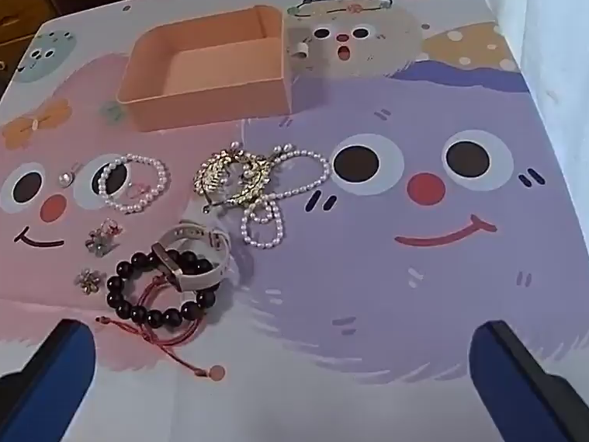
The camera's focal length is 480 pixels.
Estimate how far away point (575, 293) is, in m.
0.316
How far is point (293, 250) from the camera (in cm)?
38.3
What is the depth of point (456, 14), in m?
0.518
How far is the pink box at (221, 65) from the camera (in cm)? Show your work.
Physical span ≈ 18.4 cm
Edge pixels: (122, 78), (287, 58)
Apparent span = √((287 - 122)² + (78 - 58)²) = 166 px
Depth = focal length · physical span / apparent span = 480 · 18.4 / 166 = 53.2 cm
